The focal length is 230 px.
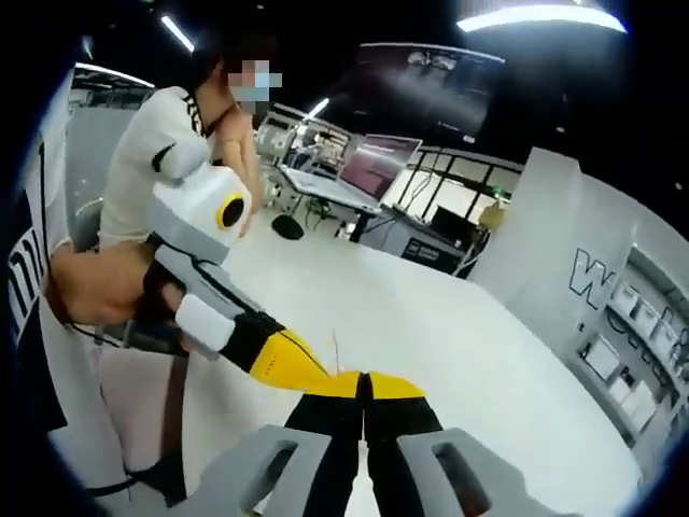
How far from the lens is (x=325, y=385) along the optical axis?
91mm

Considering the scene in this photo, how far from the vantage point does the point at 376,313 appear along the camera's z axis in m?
0.40

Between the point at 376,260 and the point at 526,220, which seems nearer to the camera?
the point at 376,260

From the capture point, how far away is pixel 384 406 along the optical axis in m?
0.08

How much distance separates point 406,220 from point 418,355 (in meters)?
2.32

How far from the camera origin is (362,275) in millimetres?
523

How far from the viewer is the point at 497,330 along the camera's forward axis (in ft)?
2.02

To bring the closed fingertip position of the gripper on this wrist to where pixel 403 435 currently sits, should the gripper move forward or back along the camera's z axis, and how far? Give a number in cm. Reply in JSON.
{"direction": "back", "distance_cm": 7.0}

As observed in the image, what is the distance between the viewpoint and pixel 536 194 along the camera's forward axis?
206.1 centimetres

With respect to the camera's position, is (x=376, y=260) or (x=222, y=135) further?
(x=376, y=260)

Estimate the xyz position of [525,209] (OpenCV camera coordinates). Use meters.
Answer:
(2.055, -0.734, 2.182)

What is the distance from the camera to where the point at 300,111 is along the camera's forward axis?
463.9cm

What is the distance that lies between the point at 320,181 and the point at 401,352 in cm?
61.1

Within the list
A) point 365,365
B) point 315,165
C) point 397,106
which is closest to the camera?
point 365,365

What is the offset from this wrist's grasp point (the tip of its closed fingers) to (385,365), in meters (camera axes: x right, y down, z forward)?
(0.025, 0.073, 0.156)

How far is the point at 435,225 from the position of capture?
3784 millimetres

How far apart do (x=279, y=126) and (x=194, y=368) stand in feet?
20.19

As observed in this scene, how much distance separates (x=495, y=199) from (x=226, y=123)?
151.83 inches

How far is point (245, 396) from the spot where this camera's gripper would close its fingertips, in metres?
0.13

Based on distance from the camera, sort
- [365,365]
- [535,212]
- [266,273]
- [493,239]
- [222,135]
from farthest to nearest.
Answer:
1. [493,239]
2. [535,212]
3. [222,135]
4. [266,273]
5. [365,365]

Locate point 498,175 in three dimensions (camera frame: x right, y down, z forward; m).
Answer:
(2.418, -1.624, 3.149)

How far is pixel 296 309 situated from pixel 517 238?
9.341 feet

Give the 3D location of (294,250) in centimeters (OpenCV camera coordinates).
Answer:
(-13.9, -4.0, 47.7)

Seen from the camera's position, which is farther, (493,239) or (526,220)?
(493,239)

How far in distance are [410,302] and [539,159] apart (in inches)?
119.78

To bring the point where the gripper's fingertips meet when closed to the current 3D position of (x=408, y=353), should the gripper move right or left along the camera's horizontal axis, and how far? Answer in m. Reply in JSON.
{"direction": "right", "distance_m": 0.065}

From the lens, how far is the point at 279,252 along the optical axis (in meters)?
0.44
